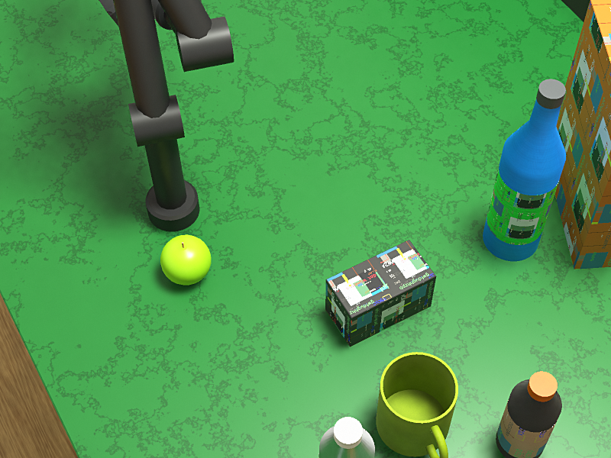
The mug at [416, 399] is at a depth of one hundred twenty-eight centimetres.
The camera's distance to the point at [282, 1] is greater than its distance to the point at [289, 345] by thirty-five centimetres.
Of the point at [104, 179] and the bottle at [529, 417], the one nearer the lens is the bottle at [529, 417].
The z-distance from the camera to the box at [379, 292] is one hundred twenty-eight centimetres.
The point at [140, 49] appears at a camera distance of one hundred twenty centimetres.
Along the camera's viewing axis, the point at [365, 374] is one hundred thirty-one centimetres out.
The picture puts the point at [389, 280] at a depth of one hundred twenty-nine centimetres.
